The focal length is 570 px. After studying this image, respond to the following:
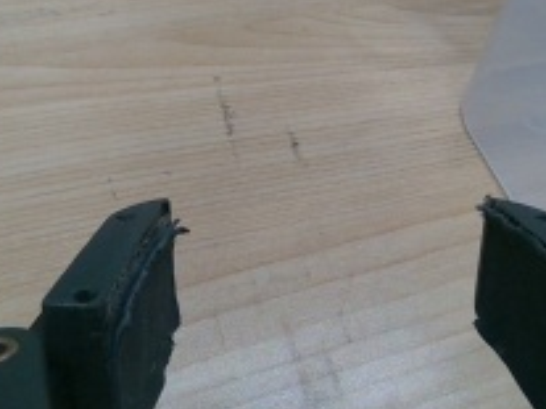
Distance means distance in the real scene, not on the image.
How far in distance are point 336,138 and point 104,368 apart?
0.15m

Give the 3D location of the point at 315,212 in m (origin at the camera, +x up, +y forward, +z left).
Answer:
(-0.003, 0.194, -0.014)

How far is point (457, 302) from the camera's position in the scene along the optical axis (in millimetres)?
169

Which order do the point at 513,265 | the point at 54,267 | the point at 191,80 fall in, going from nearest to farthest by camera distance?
the point at 513,265 < the point at 54,267 < the point at 191,80

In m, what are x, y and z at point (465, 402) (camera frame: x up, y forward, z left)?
(-0.053, 0.154, -0.052)

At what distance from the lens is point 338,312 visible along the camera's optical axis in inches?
6.85

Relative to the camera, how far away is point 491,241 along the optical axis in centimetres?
9.8

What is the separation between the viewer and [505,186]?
18.9cm

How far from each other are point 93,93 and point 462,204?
0.519 ft

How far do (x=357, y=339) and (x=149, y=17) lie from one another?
0.18 metres

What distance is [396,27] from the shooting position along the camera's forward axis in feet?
0.75

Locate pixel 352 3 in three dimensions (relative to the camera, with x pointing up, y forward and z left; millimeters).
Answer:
(85, 242, -33)

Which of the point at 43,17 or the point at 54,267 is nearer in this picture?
the point at 54,267

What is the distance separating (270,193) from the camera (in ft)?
0.66

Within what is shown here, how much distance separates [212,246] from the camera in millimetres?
195

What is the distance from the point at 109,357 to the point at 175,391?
0.350 feet

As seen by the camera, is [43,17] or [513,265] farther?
[43,17]

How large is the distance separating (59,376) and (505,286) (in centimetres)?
6.9

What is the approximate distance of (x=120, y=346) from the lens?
0.242ft

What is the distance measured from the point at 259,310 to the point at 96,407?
0.11 meters

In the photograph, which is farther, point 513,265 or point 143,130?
point 143,130

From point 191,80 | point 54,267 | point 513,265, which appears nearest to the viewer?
point 513,265

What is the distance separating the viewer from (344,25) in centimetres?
23.7
